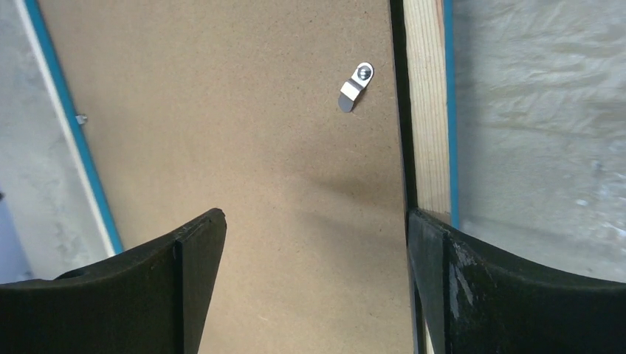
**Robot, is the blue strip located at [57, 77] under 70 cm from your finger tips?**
Yes

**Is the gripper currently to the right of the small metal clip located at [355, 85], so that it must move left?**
No

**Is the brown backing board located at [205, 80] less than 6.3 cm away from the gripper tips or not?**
No

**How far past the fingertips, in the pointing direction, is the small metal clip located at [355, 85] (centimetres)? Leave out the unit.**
4.5

